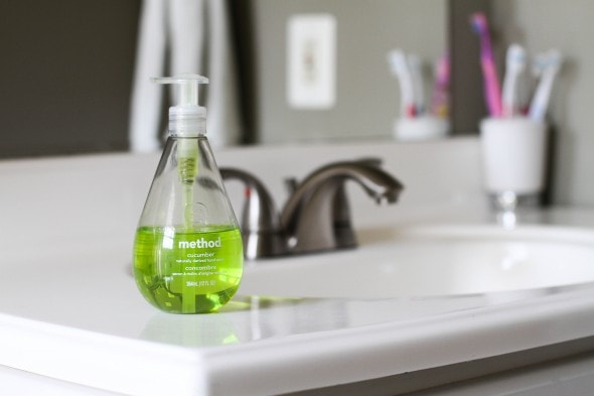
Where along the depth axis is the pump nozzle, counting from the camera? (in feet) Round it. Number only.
4

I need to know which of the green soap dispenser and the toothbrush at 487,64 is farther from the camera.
toothbrush

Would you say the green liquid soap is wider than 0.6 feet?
no

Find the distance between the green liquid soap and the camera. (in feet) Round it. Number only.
4

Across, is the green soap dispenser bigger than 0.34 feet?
no

